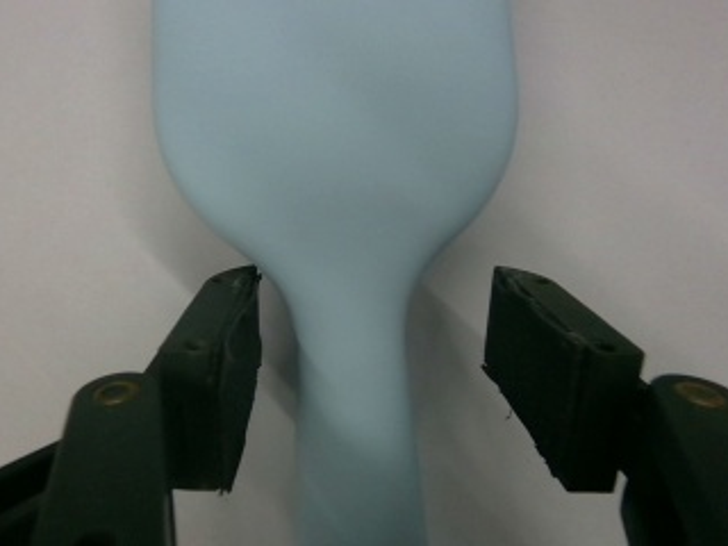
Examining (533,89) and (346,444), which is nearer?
(346,444)

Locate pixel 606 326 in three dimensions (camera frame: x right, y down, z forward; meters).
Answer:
(0.035, 0.008, 0.074)

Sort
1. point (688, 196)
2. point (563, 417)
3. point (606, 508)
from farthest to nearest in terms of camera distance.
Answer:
point (688, 196) → point (606, 508) → point (563, 417)

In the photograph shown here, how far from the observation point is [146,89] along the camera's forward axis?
126 mm

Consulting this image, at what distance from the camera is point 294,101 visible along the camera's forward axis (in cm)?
7.6

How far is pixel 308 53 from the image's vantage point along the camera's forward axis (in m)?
0.076

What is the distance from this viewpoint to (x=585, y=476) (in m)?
0.070

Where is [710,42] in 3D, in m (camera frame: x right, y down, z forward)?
(0.095, -0.063, 0.141)

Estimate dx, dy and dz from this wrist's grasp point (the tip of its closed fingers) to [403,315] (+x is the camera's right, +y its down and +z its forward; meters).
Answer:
(0.005, 0.000, -0.033)

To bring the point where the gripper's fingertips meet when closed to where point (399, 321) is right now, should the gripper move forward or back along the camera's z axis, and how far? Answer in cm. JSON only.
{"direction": "back", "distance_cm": 3.4}

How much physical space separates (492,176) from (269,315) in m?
0.053

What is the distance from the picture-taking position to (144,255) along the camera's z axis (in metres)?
0.117

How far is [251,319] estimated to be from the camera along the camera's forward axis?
0.274 feet

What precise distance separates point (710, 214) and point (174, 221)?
134mm

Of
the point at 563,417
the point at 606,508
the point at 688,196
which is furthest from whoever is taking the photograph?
the point at 688,196

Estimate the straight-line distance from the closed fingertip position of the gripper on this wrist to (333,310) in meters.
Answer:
0.036

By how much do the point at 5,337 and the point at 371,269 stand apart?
0.304ft

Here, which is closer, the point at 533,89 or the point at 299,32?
the point at 299,32

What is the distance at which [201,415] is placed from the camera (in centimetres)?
6.2

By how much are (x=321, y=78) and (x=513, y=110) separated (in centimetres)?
3.1

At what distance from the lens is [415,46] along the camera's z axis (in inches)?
3.05

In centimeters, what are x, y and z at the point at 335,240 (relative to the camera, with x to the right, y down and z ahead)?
(-0.5, -0.5, 7.7)

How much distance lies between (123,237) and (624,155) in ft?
0.422

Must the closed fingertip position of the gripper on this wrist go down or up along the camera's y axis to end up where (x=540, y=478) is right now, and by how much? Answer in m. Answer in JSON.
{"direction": "down", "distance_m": 0.039}

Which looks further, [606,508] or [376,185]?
[606,508]

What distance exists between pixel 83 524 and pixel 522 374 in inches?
2.54

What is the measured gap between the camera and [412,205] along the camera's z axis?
0.077m
